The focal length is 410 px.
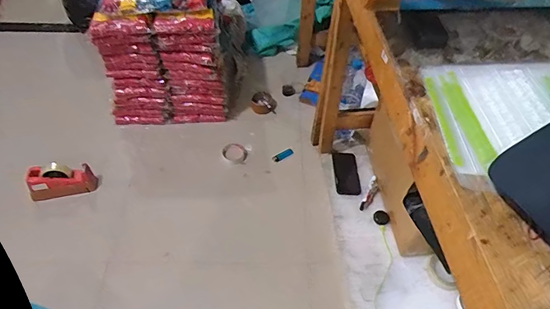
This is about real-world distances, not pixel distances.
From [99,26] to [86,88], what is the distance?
0.257m

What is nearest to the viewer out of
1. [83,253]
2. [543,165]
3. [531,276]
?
[531,276]

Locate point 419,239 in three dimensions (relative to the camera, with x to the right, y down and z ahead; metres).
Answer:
(0.413, 0.242, 1.173)

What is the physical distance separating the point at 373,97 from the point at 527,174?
3.614 ft

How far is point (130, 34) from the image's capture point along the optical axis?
122.7 centimetres

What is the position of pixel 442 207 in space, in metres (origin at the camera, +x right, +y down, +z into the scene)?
(0.233, 0.074, 0.572)

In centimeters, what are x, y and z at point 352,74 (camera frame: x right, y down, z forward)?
(27.6, -28.4, 145.8)

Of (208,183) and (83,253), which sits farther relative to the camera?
(208,183)

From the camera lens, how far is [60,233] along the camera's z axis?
117.1 centimetres

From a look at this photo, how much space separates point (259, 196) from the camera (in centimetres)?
135.6

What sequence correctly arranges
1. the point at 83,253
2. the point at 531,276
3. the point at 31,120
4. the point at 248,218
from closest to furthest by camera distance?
the point at 531,276 → the point at 83,253 → the point at 248,218 → the point at 31,120

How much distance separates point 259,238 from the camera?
1268 millimetres

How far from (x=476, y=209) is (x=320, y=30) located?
4.280ft

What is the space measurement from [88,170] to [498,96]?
1152mm

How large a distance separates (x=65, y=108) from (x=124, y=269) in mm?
633

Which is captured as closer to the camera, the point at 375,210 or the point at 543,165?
the point at 543,165

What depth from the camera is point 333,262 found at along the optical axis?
1.196 m

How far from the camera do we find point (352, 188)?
51.97 inches

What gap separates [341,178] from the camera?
4.421 feet

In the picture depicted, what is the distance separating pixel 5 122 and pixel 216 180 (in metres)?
0.799

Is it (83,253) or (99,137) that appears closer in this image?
(83,253)

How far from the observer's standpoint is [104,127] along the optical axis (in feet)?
4.843

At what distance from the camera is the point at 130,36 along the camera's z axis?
1232mm
